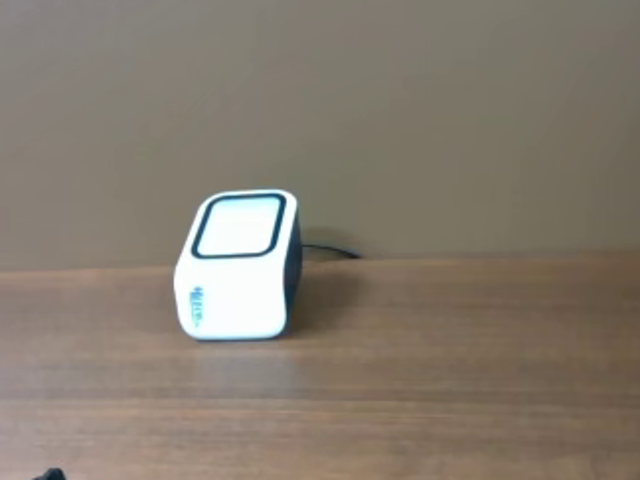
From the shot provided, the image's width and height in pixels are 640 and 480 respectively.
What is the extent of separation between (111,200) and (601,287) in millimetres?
476

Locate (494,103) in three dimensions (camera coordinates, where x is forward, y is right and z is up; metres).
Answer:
(0.560, 0.155, 0.120)

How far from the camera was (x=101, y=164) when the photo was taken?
656 mm

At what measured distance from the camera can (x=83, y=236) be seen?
69.2 centimetres

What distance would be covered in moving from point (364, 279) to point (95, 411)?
254 millimetres

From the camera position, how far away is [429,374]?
1.442 feet

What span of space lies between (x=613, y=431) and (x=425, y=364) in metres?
0.14

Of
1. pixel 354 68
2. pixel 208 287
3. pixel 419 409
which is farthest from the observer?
pixel 354 68

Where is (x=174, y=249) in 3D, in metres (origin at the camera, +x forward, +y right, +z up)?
(0.678, -0.147, -0.011)

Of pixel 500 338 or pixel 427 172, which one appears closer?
pixel 500 338

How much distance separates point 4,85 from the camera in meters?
0.64

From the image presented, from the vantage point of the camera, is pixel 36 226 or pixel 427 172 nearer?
pixel 427 172

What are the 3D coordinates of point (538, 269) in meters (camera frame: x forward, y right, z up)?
(0.569, 0.200, -0.027)

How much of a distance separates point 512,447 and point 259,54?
397mm

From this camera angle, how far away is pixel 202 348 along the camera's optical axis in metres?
0.51

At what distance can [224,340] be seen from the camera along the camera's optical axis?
52.1 centimetres

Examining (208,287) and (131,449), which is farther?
(208,287)

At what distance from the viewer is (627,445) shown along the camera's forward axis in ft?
1.14

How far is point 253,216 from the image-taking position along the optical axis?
0.55m

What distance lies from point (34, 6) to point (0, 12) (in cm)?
3.3

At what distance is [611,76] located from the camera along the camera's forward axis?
532mm

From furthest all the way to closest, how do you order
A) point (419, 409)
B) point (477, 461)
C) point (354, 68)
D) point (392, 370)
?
point (354, 68) → point (392, 370) → point (419, 409) → point (477, 461)

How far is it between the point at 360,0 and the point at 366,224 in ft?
0.66
